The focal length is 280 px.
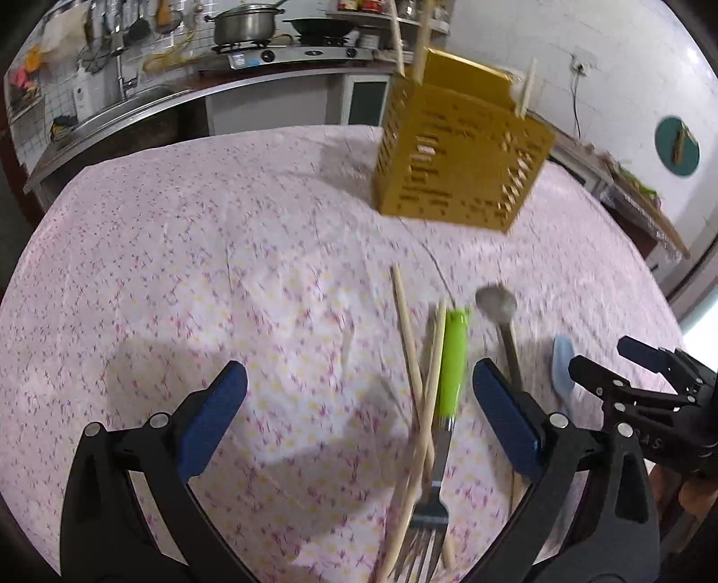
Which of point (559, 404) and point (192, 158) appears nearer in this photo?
point (559, 404)

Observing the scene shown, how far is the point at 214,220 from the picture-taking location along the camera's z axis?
21.9 cm

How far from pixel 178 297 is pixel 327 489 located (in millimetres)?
159

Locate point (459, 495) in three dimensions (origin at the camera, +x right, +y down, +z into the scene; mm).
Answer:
(59, 122, 119)

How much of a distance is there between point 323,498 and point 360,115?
1.38 metres

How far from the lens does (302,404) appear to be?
0.14 meters

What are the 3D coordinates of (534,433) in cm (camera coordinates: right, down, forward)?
(5.3, 4.4, 6.2)

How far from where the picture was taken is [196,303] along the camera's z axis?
6.64 inches

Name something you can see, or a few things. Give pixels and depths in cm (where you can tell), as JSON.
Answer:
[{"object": "green-handled fork", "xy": [453, 358], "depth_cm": 16.6}, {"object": "metal spoon", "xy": [498, 305], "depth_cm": 20.5}, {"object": "yellow perforated utensil holder", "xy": [457, 157], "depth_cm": 21.0}, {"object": "pale blue spoon", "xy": [562, 363], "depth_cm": 17.8}, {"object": "pot", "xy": [244, 22]}, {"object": "pink flowered cloth", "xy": [179, 268], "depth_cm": 18.3}]

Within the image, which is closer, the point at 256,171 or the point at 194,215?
the point at 194,215

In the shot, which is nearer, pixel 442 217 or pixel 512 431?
pixel 512 431

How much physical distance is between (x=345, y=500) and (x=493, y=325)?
0.16 metres

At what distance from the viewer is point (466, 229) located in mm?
265

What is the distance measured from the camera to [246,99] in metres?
0.74

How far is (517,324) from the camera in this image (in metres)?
0.20

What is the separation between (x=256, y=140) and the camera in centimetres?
32.5

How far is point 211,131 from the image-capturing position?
696 mm

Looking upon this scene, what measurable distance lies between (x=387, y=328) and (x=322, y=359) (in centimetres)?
4.9
